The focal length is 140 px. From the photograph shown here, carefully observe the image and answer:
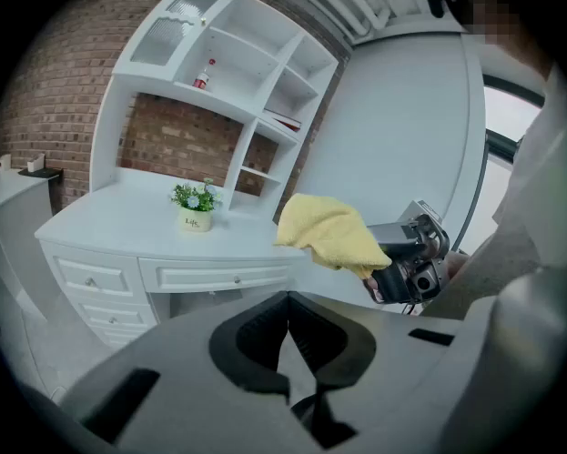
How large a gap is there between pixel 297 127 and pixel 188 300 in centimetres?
142.9

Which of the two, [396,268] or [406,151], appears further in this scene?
[406,151]

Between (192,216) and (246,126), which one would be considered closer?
(192,216)

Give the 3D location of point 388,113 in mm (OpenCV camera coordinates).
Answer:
(658, -721, 581)

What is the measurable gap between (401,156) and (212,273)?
3.438ft

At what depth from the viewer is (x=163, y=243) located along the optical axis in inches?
13.16

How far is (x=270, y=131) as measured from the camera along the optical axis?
0.66 meters

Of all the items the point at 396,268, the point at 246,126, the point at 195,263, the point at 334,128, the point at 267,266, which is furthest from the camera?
the point at 334,128

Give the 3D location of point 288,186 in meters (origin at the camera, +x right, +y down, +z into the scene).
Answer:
(0.047, -0.364, 1.185)

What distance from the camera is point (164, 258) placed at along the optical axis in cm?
30.8

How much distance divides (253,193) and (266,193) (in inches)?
7.03

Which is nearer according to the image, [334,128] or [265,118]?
[265,118]

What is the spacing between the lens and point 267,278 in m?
0.58

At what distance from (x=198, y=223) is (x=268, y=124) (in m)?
0.57

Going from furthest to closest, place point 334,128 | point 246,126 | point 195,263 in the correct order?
1. point 334,128
2. point 246,126
3. point 195,263

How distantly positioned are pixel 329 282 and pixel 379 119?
3.685ft

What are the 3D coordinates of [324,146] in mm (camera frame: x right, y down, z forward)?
(326, -651, 979)

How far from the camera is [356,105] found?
0.75 m

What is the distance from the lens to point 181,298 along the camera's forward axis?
85.9 cm

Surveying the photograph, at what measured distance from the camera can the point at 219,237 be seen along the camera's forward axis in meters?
0.49

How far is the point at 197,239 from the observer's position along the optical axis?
421 mm

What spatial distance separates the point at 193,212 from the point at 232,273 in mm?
252

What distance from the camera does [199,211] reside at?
1.412ft
